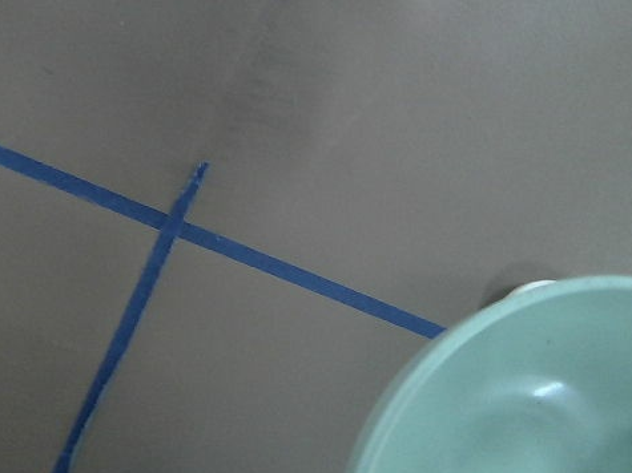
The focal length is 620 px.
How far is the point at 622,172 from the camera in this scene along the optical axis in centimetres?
42.1

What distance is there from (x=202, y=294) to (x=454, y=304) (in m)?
0.16

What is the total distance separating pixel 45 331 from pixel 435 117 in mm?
260

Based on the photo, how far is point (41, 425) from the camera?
333 millimetres

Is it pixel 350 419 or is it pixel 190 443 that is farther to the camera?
pixel 350 419

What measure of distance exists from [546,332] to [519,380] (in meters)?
0.02

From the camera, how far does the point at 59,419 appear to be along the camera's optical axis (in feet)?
1.10

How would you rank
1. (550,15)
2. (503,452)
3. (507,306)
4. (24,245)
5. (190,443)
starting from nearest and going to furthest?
(507,306)
(503,452)
(24,245)
(190,443)
(550,15)

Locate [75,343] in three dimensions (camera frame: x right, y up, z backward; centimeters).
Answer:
(-13.2, -5.9, -33.6)

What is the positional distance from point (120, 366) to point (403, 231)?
0.18 meters

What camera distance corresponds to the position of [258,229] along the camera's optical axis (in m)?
0.36

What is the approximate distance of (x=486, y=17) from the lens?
39.4 centimetres

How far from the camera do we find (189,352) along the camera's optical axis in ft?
1.16

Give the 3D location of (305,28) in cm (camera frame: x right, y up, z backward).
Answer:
(-0.6, 12.4, -36.5)

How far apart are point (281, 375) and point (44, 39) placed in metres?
0.23

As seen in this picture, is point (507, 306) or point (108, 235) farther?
point (108, 235)

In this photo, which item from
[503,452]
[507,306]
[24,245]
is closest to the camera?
[507,306]

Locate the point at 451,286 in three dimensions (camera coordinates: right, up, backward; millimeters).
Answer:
(85, -31, -393)

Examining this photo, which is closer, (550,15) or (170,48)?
(170,48)

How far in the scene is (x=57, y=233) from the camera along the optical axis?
0.33 m

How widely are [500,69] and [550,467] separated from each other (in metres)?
0.27

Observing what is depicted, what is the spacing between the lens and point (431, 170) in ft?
1.27

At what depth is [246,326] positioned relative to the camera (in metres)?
0.36
